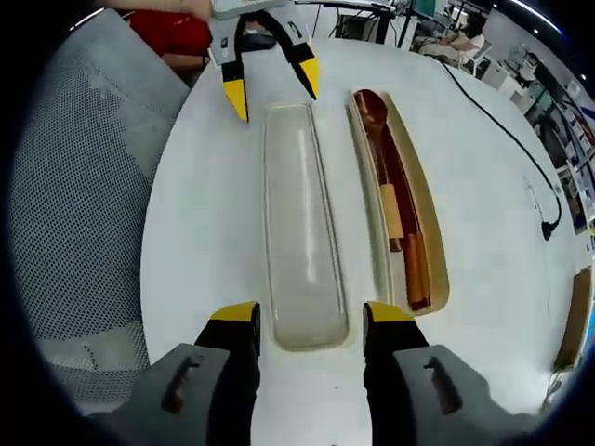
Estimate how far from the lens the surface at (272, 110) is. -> About 20.4 centimeters from the camera.
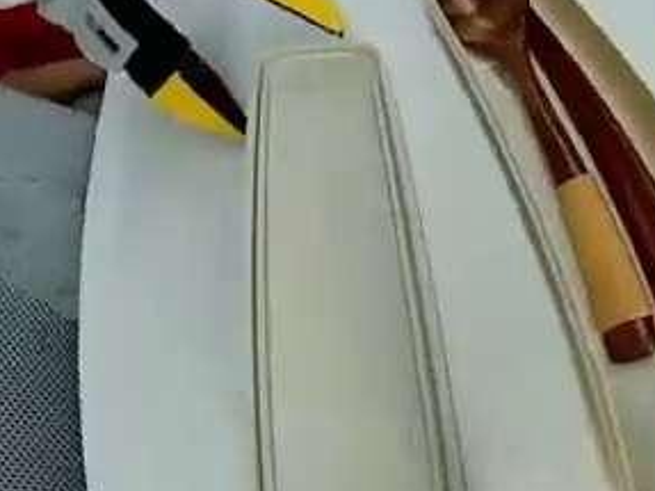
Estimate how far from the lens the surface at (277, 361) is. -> About 14.0 centimeters from the camera.
